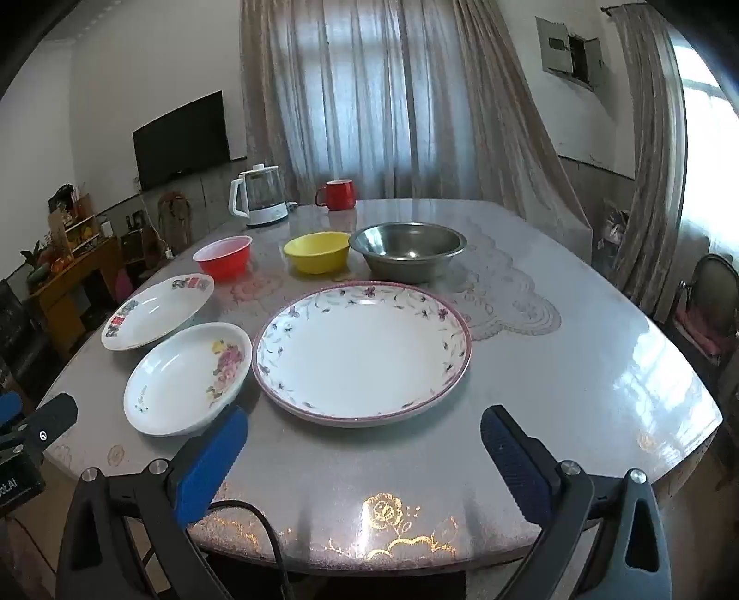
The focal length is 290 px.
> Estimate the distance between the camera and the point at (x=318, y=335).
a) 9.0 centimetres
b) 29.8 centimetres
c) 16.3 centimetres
b)
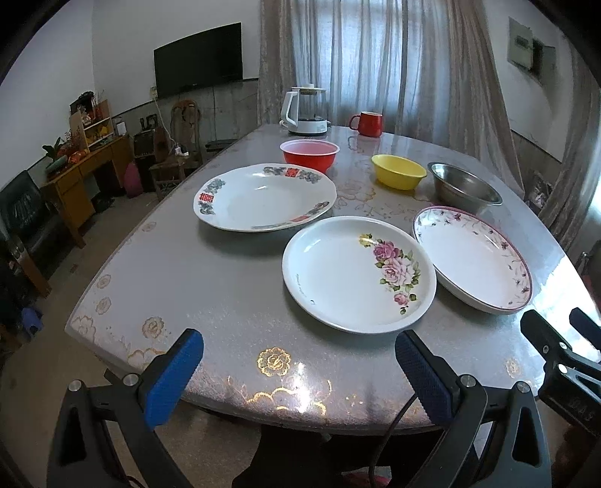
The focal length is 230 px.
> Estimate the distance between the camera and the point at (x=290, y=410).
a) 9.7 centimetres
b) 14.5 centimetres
b)
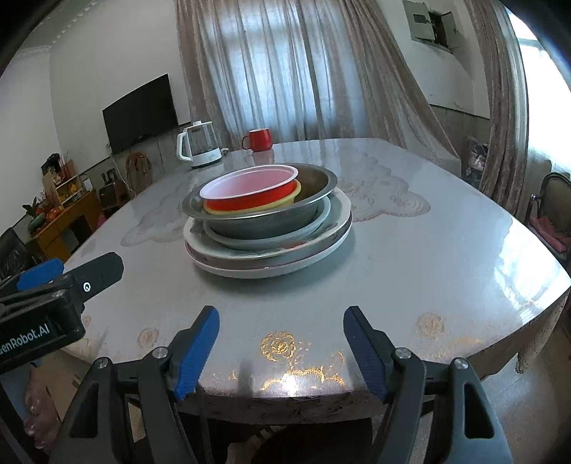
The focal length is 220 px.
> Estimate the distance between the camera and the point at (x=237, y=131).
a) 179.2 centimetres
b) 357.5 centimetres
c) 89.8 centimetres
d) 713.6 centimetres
a)
